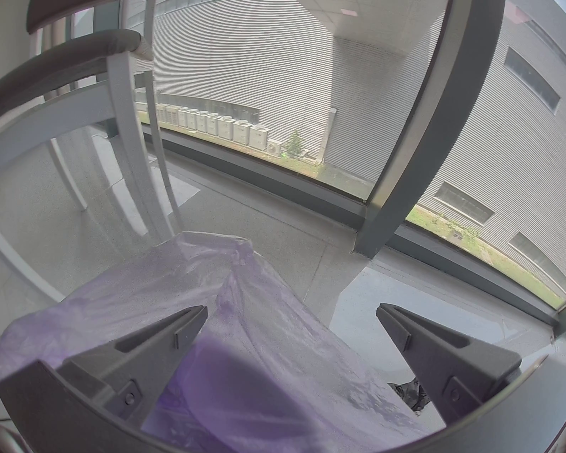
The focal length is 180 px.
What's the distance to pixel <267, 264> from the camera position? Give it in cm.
45.1 cm
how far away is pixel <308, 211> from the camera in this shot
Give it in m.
0.600 m
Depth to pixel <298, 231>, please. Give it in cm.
53.9 cm
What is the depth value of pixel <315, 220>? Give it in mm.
580 mm
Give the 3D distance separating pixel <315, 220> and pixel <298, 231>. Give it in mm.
78 mm
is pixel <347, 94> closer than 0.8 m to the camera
yep
